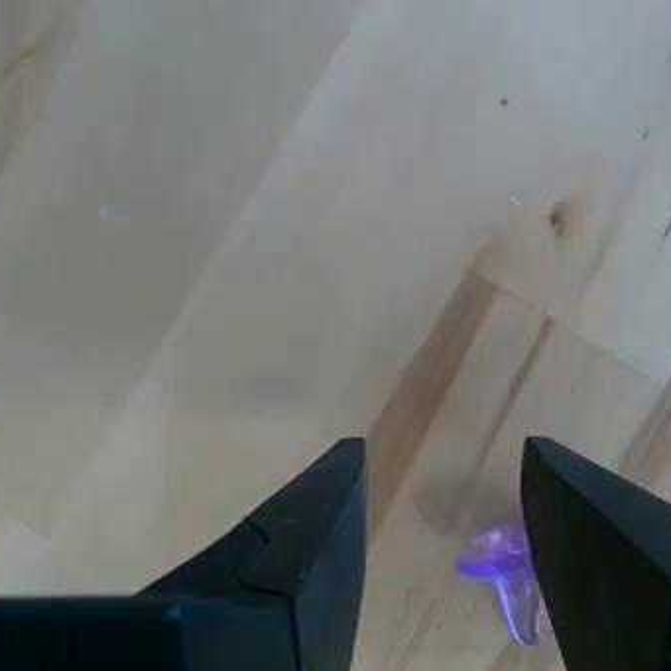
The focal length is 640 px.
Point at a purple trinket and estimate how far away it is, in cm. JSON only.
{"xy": [500, 561], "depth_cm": 12.3}
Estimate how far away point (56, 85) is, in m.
0.126
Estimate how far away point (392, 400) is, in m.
0.124
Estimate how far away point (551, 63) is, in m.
0.122
